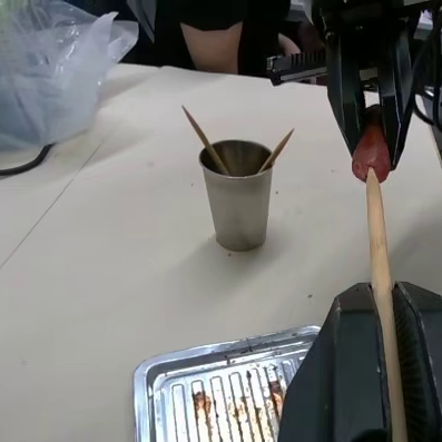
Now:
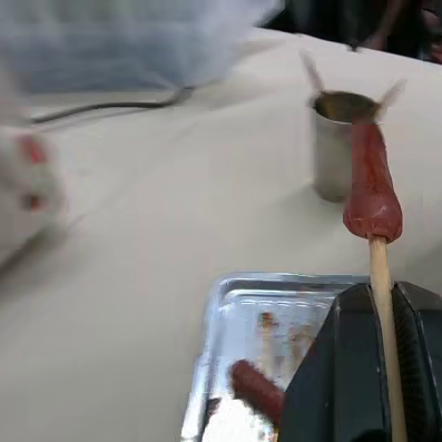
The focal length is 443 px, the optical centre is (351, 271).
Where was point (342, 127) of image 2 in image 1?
[242, 182]
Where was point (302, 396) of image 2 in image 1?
on the gripper
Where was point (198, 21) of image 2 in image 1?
[48, 74]
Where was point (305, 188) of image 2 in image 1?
[208, 242]
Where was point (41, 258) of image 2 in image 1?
out of view
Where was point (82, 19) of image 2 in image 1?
out of view
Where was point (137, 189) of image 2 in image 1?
[15, 278]
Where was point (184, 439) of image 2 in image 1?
out of view
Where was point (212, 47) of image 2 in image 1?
[69, 99]
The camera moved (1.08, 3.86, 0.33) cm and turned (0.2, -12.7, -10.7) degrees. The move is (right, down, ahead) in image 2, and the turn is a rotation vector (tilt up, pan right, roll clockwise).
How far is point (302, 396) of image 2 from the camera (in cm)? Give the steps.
In image 1: it moves with the camera, so can't triangulate
Estimated depth ≈ 6.5 cm
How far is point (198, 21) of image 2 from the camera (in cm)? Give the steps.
In image 1: (48, 74)
Lens distortion: too large to triangulate
Estimated depth ≈ 48.5 cm
